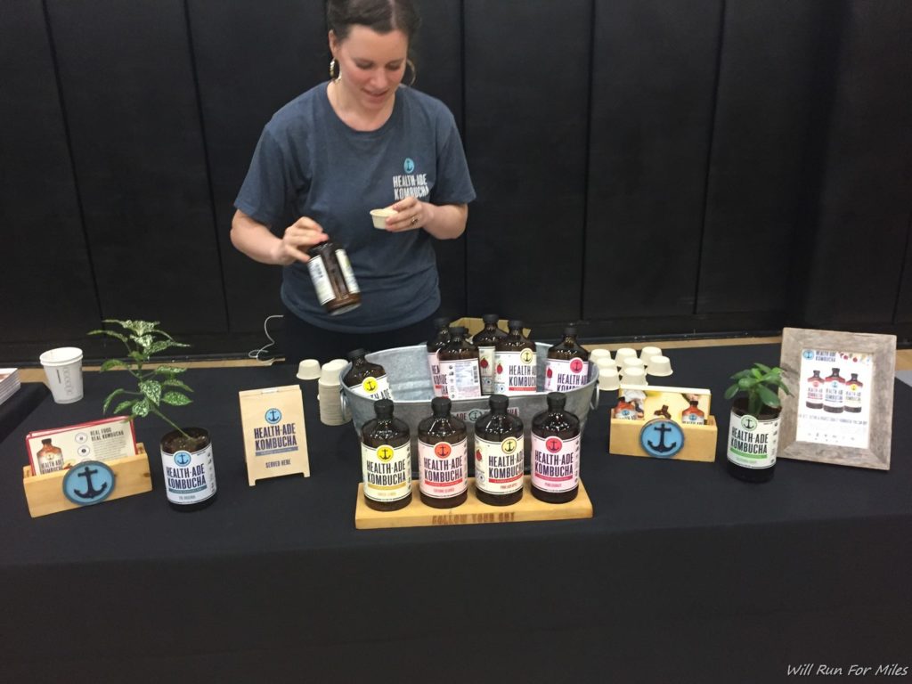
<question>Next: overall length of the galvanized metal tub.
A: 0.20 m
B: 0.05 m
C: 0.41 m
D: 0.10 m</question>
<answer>C</answer>
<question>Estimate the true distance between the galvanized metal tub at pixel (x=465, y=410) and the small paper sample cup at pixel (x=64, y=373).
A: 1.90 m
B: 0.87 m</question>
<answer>B</answer>
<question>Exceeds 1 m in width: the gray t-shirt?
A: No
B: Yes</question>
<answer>A</answer>
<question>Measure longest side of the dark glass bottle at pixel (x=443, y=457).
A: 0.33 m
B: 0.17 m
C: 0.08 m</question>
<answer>B</answer>
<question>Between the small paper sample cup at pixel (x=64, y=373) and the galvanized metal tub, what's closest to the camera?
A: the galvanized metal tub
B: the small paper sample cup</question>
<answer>A</answer>
